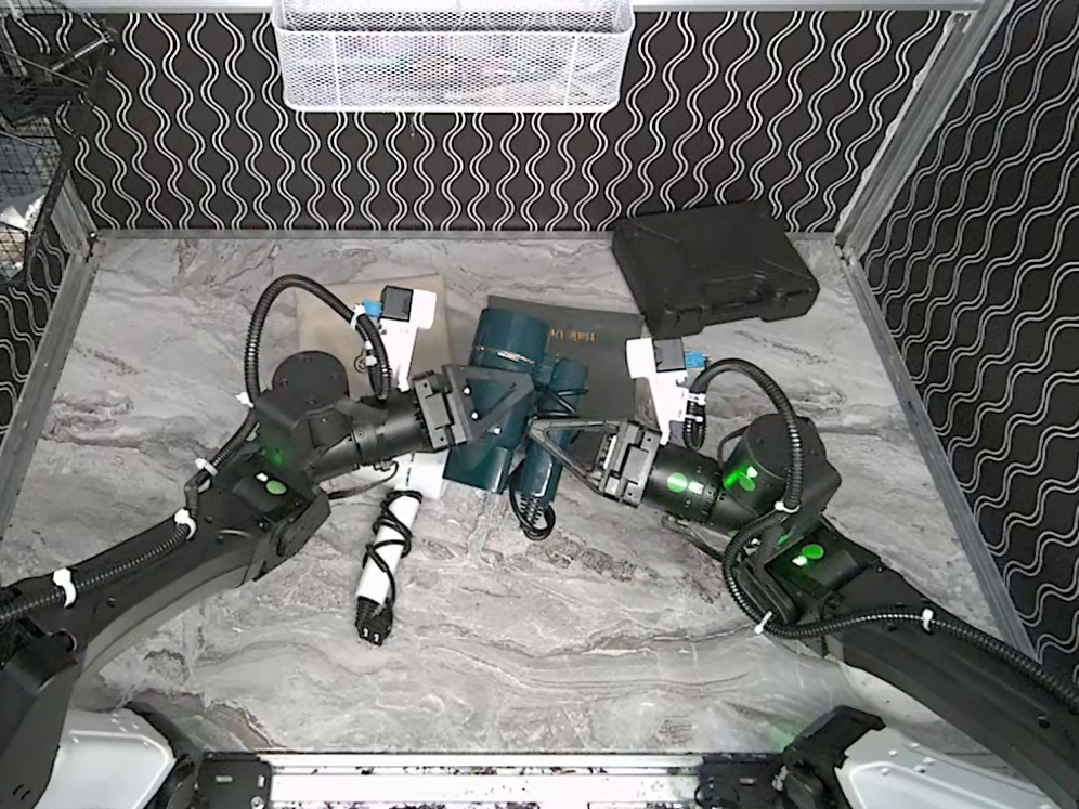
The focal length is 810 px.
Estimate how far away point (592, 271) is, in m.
1.198
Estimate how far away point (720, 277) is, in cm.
110.3
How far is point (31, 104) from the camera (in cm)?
94.6
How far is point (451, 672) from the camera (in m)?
0.840
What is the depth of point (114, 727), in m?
0.606
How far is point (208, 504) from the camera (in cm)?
59.1
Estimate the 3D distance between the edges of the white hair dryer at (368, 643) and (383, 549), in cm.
9.5
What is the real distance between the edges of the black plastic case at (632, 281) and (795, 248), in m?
0.241
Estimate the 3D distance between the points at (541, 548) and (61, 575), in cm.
57.8
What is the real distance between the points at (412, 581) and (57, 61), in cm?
72.2
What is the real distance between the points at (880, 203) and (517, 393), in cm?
81.4
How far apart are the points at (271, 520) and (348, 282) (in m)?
0.615
